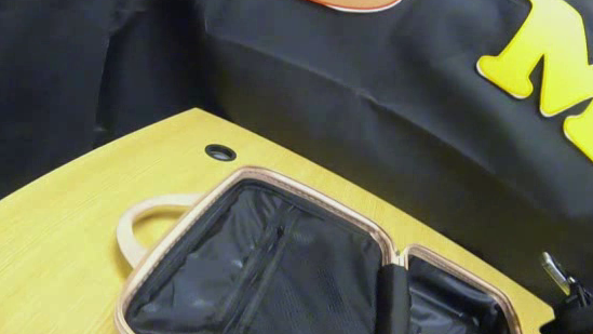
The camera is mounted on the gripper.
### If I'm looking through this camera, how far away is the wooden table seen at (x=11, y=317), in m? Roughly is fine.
Roughly 0.17 metres.

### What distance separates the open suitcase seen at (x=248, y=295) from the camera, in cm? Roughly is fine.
It's 26 centimetres away.

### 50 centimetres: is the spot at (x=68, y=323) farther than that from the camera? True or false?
false

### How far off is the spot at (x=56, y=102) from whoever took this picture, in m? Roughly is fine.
Estimated at 0.54 metres.

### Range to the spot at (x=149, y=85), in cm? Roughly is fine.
It's roughly 66 centimetres from the lens.

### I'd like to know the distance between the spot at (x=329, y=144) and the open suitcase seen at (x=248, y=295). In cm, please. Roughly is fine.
That's roughly 43 centimetres.

